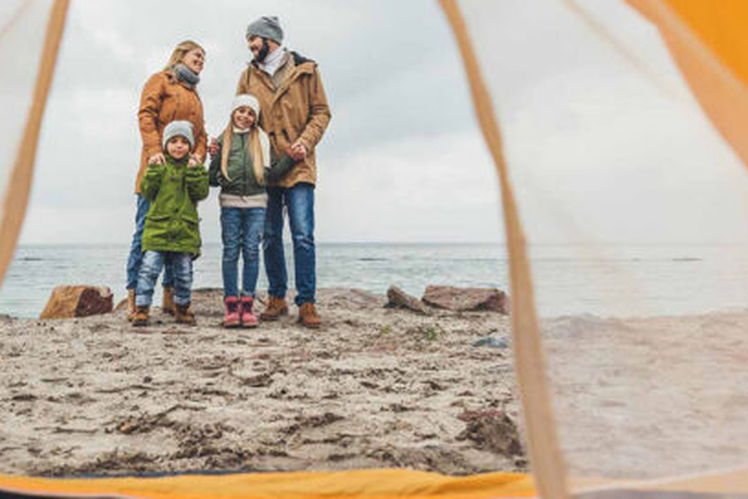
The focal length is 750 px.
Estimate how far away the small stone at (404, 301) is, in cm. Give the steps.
Edges: (385, 303), (429, 312)
Real span ≈ 34.2 cm
Span in pixels = √((429 − 385)² + (312 − 303)²) = 45 px
Distance = focal length × real span / span in pixels = 750 × 34.2 / 45 = 570.0 cm
